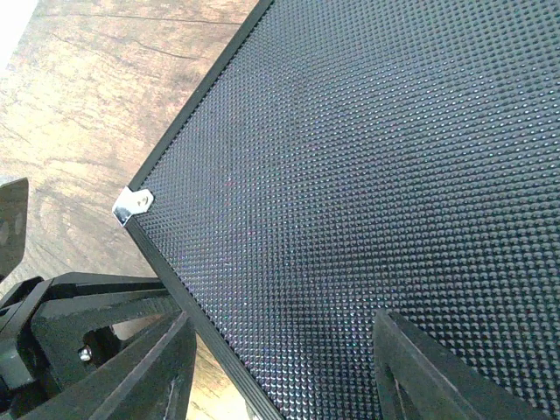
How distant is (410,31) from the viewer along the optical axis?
0.115m

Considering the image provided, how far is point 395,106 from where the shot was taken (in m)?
0.111

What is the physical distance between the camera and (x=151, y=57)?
291mm

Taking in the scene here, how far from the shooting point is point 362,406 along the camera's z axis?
0.313ft

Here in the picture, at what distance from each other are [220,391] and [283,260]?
4.41 inches

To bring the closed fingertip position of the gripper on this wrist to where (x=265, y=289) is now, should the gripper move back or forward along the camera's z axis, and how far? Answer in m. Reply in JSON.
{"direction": "forward", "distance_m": 0.022}

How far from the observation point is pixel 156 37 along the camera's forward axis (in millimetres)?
296

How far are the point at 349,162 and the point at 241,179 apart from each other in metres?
0.043

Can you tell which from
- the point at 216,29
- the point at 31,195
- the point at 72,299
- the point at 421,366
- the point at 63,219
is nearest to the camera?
the point at 421,366

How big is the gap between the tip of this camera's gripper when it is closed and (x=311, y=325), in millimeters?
15

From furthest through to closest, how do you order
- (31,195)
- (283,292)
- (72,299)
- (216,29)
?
(31,195)
(216,29)
(72,299)
(283,292)

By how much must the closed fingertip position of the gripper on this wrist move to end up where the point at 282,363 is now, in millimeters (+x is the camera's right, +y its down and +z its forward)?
(0, 15, 13)

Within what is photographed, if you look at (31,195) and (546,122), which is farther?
(31,195)

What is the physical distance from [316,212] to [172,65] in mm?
222

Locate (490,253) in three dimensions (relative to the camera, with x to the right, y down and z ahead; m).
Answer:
(0.056, 0.011, 0.089)

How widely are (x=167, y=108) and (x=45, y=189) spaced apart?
0.156 metres

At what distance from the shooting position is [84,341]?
155mm

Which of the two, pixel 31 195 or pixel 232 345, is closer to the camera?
pixel 232 345

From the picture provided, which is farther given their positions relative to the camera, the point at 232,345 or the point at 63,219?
the point at 63,219

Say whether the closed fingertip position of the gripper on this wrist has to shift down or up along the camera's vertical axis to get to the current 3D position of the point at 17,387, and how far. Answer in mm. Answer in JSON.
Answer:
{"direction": "down", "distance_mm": 33}

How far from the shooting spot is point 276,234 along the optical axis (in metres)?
0.120

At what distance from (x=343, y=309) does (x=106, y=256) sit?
0.213m

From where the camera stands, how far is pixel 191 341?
0.306ft

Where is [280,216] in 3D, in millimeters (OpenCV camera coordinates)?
(1, 2, 121)

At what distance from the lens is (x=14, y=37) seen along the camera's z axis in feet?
1.455

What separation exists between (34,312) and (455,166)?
0.176m

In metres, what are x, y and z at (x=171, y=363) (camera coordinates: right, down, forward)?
(-0.024, 0.035, 0.077)
